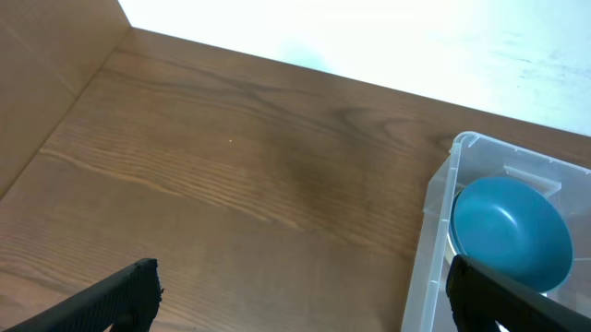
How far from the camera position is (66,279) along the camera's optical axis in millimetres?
458

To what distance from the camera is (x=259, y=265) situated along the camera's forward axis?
0.482 m

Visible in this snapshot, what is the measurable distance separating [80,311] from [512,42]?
25.19 inches

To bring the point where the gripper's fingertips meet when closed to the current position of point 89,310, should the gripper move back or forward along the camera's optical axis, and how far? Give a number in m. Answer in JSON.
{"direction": "back", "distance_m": 0.026}

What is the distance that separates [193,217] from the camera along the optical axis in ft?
1.674

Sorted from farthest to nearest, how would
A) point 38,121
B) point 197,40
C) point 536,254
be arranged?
point 197,40, point 38,121, point 536,254

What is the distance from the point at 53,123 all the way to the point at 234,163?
14.13 inches

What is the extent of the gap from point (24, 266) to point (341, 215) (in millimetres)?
512

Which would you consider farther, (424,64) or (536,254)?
(424,64)

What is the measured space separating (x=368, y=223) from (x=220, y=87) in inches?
16.02

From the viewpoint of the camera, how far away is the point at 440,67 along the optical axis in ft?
1.889

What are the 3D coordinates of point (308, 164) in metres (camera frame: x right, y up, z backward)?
(0.022, 0.003, -0.564)

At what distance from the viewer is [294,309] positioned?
1.499 ft

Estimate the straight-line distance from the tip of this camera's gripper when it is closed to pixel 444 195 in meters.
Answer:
0.372

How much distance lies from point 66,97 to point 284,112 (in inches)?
16.85

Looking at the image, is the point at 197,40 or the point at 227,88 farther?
the point at 197,40

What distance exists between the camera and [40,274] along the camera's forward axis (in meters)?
0.460

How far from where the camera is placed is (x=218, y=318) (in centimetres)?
44.6

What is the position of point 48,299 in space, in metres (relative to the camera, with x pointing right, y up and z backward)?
(-0.374, -0.200, -0.446)

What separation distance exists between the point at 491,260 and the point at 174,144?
0.580 meters

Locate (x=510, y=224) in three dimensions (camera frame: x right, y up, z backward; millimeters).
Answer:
(346, -95, -482)

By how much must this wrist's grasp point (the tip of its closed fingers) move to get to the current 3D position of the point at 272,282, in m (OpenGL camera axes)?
(-0.037, -0.150, -0.376)

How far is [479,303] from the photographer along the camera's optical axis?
7.0 cm

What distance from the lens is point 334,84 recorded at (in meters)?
0.650

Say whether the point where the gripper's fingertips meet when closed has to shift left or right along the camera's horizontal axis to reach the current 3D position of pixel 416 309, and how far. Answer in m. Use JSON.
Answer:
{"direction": "right", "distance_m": 0.171}

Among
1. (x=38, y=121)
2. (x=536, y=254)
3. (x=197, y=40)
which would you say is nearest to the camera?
(x=536, y=254)
